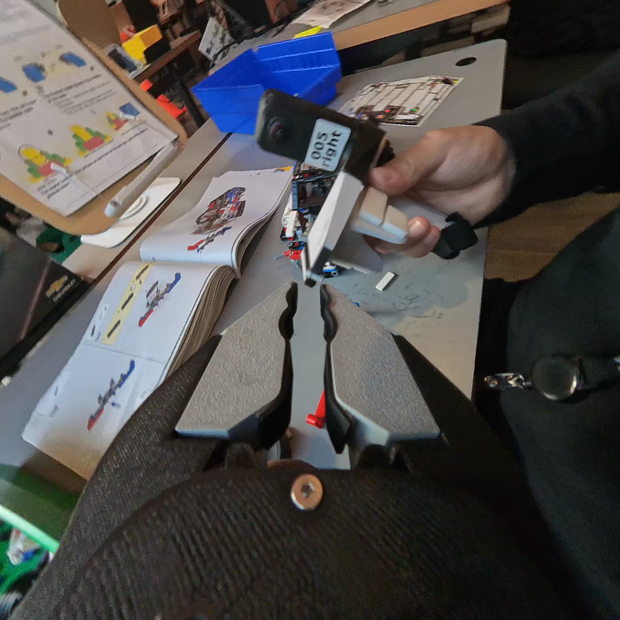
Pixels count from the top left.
The white bar at (386, 281) — depth?
roughly 0.282 meters
Seen from the camera, which is farther off, the part-built lego model at (295, 214) or the grey table at (436, 335)?
the part-built lego model
depth from camera for the open instruction booklet at (181, 278)
roughly 0.331 meters
Depth check: is the spot at (347, 381) in front of the spot at (65, 322) from the camera's point of view? Write 1 for yes and 0 for no.
1
